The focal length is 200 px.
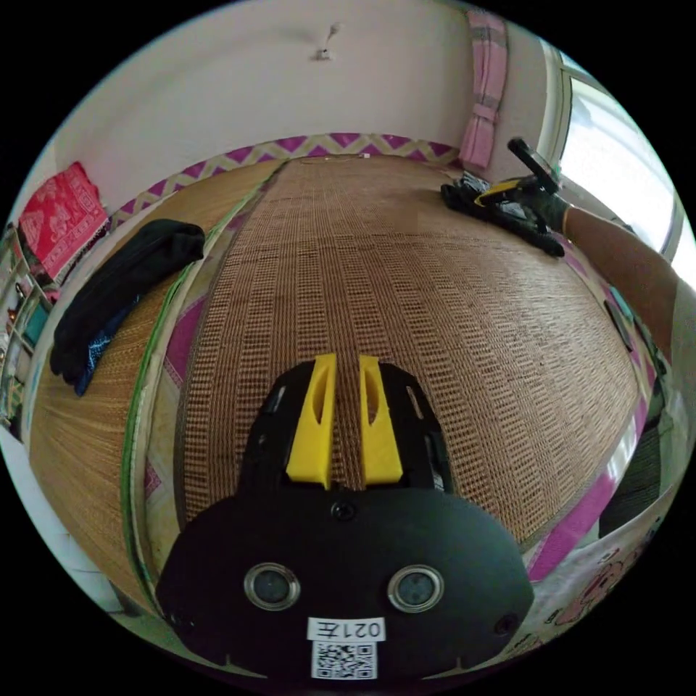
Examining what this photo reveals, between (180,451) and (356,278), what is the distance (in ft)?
1.18

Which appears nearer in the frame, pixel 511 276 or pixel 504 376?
pixel 504 376

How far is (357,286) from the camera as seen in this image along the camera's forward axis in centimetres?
31.9

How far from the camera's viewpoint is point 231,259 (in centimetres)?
36.4

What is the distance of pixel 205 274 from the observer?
361 millimetres

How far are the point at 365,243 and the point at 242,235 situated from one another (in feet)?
1.01

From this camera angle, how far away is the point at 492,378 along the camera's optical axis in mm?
240

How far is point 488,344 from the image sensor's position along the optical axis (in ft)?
0.88

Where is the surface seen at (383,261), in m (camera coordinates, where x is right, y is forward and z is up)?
(0.060, 0.358, 0.177)

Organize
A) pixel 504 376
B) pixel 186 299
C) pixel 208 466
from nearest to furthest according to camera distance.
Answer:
pixel 208 466
pixel 504 376
pixel 186 299

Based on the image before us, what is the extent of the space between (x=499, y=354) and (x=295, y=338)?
29.8 cm

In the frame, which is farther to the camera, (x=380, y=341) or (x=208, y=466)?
(x=380, y=341)

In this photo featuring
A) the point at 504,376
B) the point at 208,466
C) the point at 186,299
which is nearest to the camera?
the point at 208,466

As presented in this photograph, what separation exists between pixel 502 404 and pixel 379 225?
0.47 meters

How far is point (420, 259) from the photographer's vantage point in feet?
1.21

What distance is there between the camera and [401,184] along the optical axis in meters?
0.72

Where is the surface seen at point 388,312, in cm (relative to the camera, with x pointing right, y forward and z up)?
(5.5, 29.3, 6.4)

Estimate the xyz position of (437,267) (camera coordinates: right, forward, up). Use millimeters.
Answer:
(167, 355, 170)

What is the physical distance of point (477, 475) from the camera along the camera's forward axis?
0.596ft

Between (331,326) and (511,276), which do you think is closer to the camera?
(331,326)

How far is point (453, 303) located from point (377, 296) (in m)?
0.13

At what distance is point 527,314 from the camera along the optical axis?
0.31 metres

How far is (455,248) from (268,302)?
0.42m
